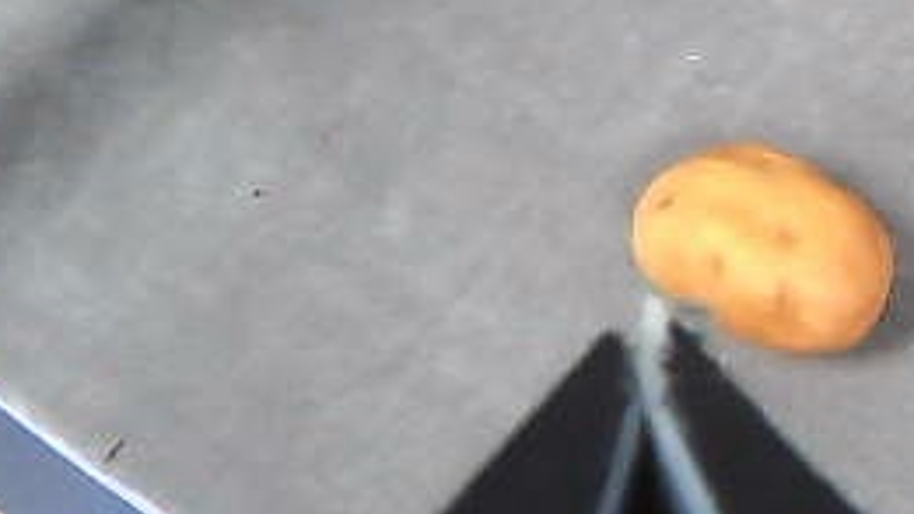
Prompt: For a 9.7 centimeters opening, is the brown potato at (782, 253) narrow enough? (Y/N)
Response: Y.

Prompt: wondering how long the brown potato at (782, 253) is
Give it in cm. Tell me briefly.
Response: The physical length of the brown potato at (782, 253) comes to roughly 8.7 centimeters.

